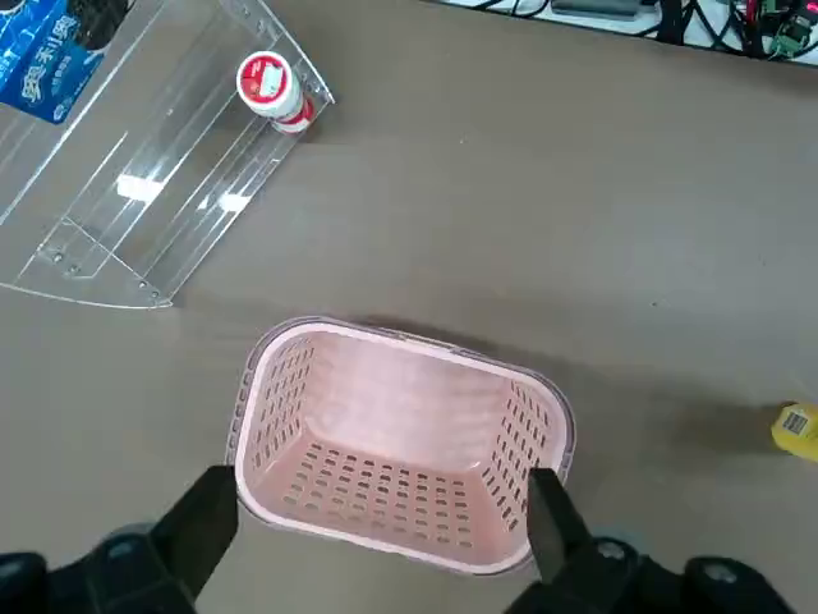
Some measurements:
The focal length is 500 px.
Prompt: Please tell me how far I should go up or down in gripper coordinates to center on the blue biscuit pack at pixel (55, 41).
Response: Go 213 millimeters up.

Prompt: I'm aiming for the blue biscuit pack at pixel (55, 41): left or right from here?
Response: Left, as far as I can tell.

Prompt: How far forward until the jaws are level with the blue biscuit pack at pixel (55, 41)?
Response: Roughly 207 millimeters ahead of the tips.

